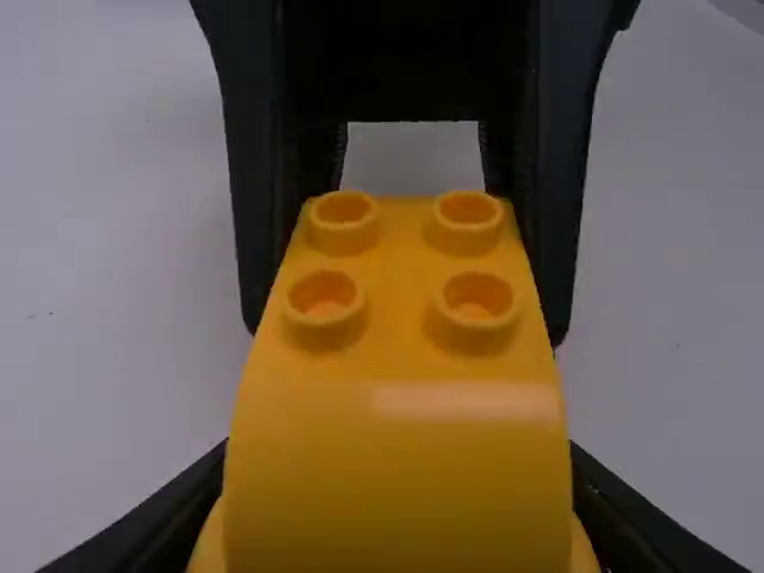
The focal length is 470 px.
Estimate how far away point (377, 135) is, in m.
0.206
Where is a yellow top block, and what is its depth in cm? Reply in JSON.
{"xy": [399, 442], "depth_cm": 4.5}
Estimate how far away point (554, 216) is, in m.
0.063
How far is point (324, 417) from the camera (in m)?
0.046
